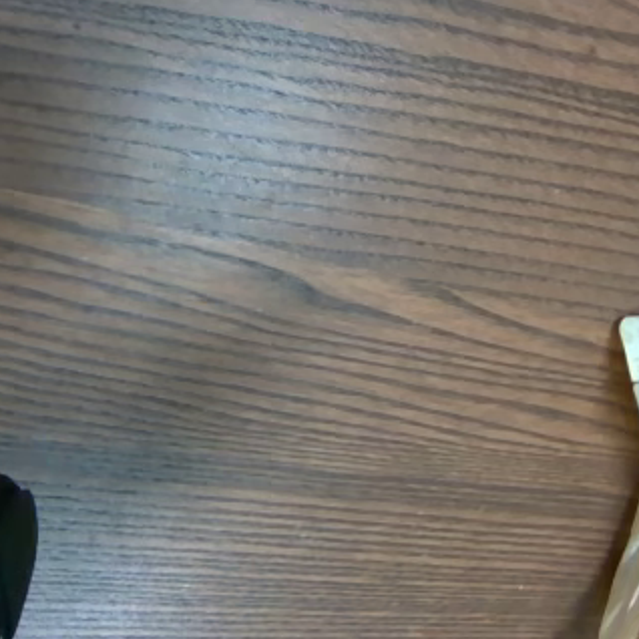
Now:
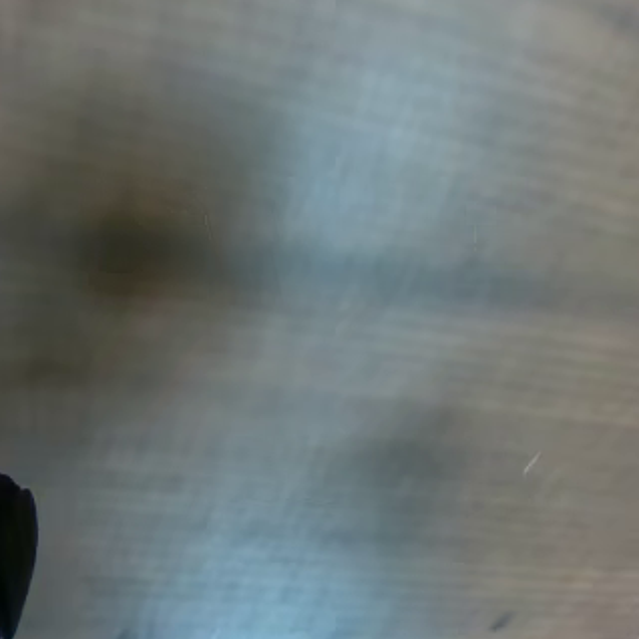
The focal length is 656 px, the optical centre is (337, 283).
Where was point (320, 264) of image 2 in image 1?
[24, 451]
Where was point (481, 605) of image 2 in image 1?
out of view
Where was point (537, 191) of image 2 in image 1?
[199, 397]
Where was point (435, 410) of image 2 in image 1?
[111, 551]
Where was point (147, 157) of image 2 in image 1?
out of view
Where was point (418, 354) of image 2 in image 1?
[100, 512]
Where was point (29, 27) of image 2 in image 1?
out of view
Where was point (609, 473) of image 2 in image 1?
[246, 587]
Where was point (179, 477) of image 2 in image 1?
out of view
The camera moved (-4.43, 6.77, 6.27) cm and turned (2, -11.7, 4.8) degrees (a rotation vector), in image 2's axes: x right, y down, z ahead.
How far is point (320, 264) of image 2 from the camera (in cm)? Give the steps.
Same point in image 1: (24, 451)
Lens distortion: small
With the camera's turn undone = (24, 451) rotated by (-2, 11.7, -4.8) degrees = (188, 482)
Shift in y = 482 - 264 = 218 px
Pixels from centre = 482 - 283 = 199 px
Depth = (focal length * move down - pixels from centre * move ahead) / shift = (656 * 6.77 - 199 * 6.27) / 218 = (4441.12 - 1247.73) / 218 = 3193.39 / 218 = 14.6 cm
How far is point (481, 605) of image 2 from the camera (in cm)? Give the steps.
Same point in image 1: out of view, so can't triangulate
Depth by eye ≈ 16.0 cm
